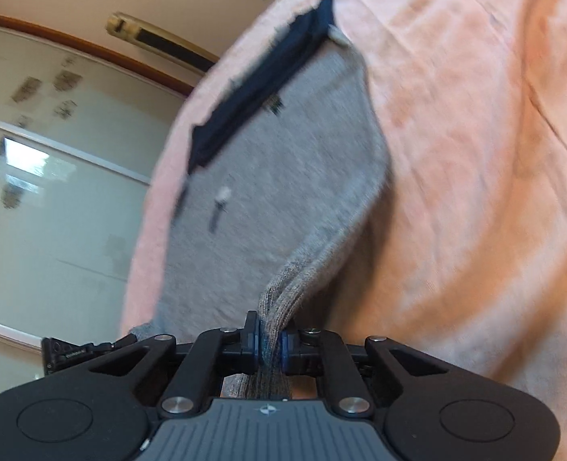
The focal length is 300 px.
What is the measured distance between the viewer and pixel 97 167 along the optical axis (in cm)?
103.5

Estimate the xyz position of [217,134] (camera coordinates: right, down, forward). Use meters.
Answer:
(-0.108, -0.160, 0.471)

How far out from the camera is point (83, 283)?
32.89 inches

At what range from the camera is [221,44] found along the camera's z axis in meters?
1.362

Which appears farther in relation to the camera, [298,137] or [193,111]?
[193,111]

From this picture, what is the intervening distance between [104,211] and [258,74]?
87.1cm

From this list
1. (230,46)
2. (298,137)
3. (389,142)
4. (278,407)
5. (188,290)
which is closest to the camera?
(278,407)

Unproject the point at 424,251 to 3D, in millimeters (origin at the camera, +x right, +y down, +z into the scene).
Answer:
(76, 10, 148)

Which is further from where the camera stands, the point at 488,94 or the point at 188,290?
the point at 188,290

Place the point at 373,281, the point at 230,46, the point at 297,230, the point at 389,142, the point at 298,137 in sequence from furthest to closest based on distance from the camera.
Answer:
the point at 230,46 > the point at 298,137 > the point at 297,230 > the point at 389,142 > the point at 373,281

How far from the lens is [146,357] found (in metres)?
0.071

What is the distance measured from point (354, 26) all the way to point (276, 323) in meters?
0.325

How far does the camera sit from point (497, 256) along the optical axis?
115 millimetres

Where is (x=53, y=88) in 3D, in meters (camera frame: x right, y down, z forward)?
(-1.105, -0.722, 1.021)

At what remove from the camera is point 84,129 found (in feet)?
3.530

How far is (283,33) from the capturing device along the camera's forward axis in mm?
432

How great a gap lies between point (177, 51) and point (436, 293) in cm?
149.5

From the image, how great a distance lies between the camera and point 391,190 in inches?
7.04

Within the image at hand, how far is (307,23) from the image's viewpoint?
1.107 ft

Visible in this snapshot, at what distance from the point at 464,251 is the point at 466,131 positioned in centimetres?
7.1

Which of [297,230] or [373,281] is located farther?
[297,230]

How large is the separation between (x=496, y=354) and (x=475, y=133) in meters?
0.116

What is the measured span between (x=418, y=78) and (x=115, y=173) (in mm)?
1204
